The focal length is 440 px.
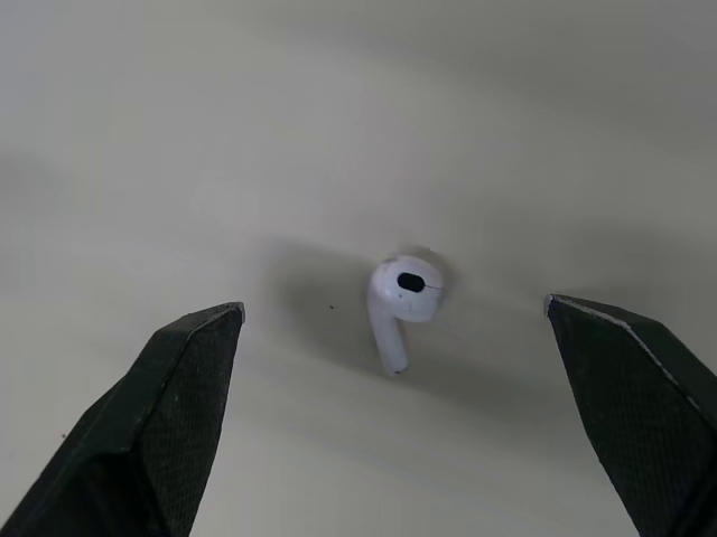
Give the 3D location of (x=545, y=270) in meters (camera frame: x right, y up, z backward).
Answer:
(0.045, 0.000, -0.105)

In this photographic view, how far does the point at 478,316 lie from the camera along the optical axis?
0.359ft

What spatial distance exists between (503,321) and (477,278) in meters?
0.013

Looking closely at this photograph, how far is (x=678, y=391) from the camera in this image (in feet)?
0.200

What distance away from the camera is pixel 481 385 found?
4.43 inches

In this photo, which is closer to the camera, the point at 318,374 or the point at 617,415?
the point at 617,415

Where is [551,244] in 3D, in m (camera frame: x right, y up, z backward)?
(0.046, 0.006, -0.103)

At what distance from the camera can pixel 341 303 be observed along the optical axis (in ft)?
0.375

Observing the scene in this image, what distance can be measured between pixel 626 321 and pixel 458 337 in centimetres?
4.4

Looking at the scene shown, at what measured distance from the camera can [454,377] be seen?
4.48 inches

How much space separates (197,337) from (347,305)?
46mm

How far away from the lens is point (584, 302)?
0.298 feet

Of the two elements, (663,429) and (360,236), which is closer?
(663,429)

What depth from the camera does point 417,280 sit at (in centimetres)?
10.7

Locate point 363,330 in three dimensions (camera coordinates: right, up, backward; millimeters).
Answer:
(1, -16, -115)

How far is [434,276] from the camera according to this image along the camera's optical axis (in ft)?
0.352

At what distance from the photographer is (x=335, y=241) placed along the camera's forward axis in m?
0.111

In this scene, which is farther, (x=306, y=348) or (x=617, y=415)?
(x=306, y=348)

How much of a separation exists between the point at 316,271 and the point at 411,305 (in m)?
0.026
